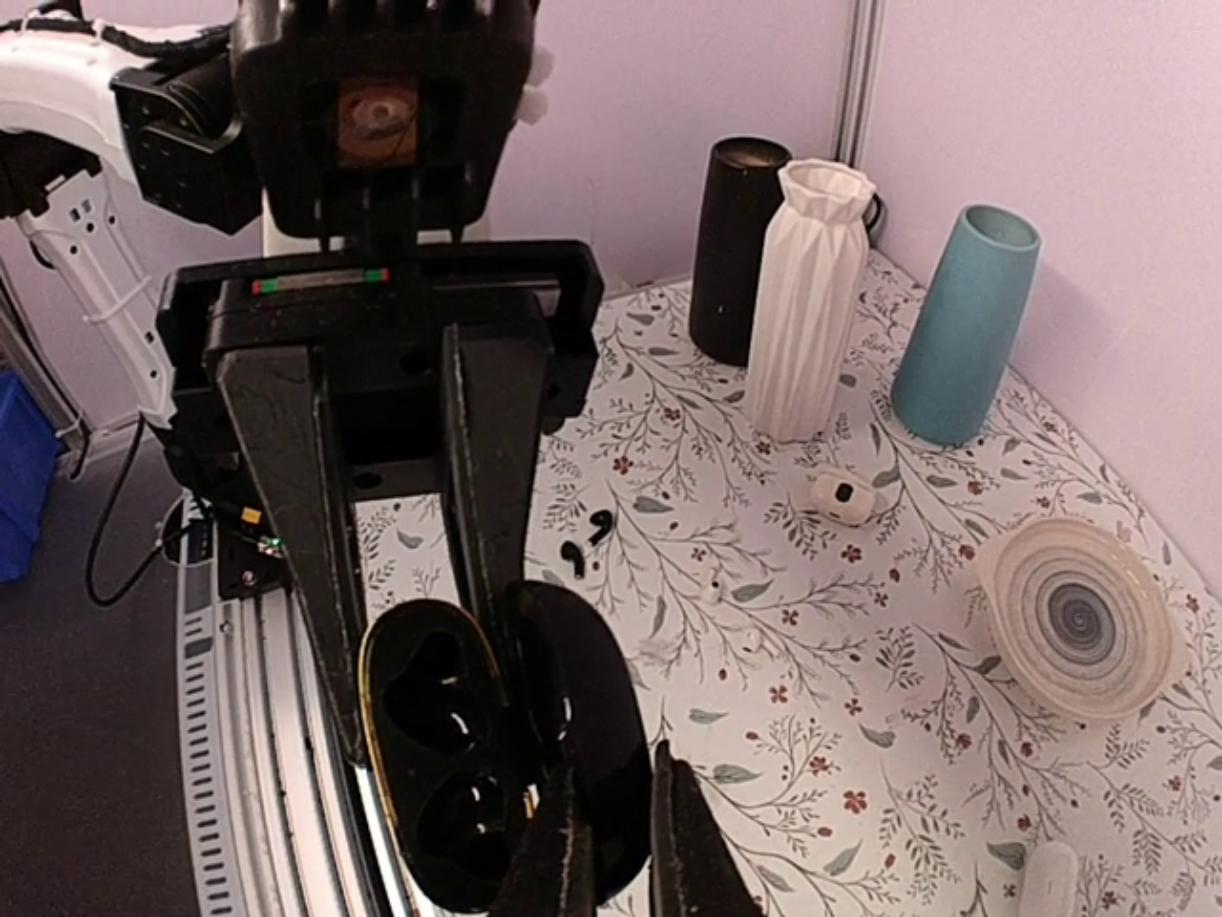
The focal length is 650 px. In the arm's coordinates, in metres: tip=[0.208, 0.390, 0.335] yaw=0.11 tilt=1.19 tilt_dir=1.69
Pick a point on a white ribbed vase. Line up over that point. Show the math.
White ribbed vase: at (816, 247)
Going straight down, the gripper lands at: (622, 787)
Offset right in the picture ≈ 0.141 m
Offset up in the picture ≈ 0.372 m
Picture right, in the arm's axes = (cos(yaw), sin(yaw)) = (cos(0.11), sin(0.11)) = (0.994, 0.110)
Picture up, in the arm's axes = (-sin(yaw), cos(yaw)) = (-0.110, 0.994)
Move = offset right × picture right + offset up × picture up = 0.141 × (0.994, 0.110) + 0.372 × (-0.110, 0.994) = (0.099, 0.385) m
Goal = tip + move = (0.208, 0.390) + (0.099, 0.385) = (0.307, 0.775) m
Distance to move = √(0.099² + 0.385²) = 0.398 m
Already lined up (within 0.02 m)? 0.398 ≥ 0.02, so no
